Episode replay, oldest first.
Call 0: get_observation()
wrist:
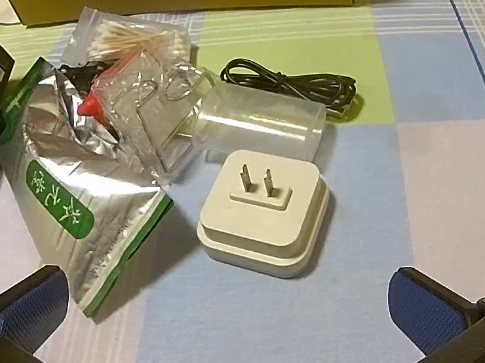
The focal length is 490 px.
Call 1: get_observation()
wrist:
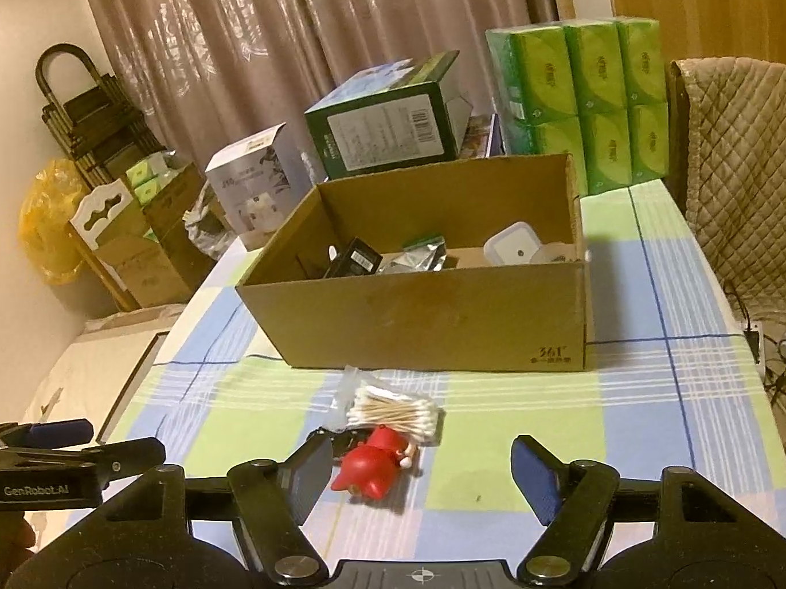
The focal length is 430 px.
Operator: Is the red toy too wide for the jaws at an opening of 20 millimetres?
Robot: Yes.
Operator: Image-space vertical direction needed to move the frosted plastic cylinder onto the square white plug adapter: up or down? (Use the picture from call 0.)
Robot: Down.
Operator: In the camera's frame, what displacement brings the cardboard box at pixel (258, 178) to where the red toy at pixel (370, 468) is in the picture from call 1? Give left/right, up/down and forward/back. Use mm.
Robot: Right by 232 millimetres / down by 372 millimetres / back by 315 millimetres.
